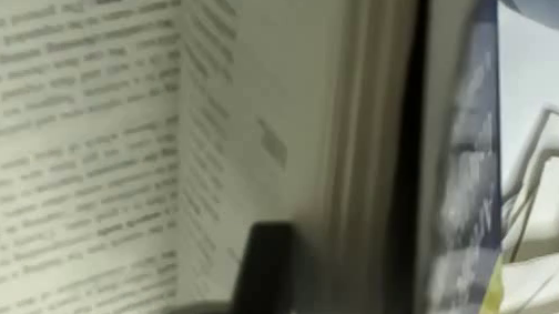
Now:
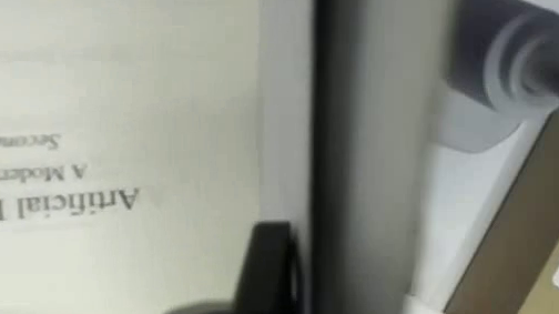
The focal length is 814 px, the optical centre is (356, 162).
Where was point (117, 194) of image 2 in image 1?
hidden
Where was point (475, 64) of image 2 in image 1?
out of view
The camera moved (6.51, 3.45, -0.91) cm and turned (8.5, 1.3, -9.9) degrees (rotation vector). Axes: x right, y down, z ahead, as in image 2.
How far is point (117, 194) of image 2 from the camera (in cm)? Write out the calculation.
Same point in image 1: hidden, so can't triangulate
Depth by eye ≈ 27.0 cm
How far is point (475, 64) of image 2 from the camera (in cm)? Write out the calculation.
Same point in image 1: out of view, so can't triangulate
Depth by eye ≈ 18.8 cm
